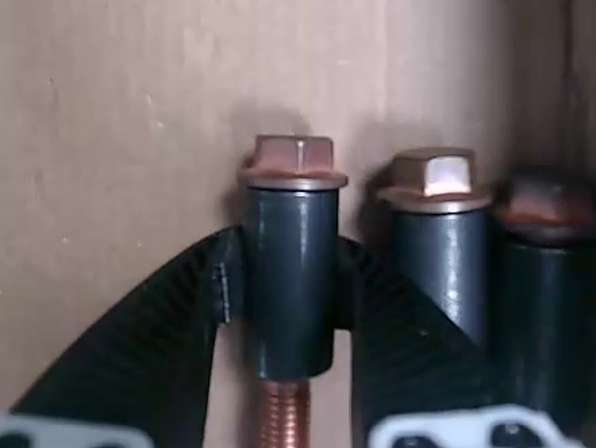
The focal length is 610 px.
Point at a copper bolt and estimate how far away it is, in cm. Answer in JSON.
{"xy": [283, 421], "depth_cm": 12.6}
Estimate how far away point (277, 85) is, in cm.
12.8
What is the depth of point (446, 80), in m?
0.129
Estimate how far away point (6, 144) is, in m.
0.130
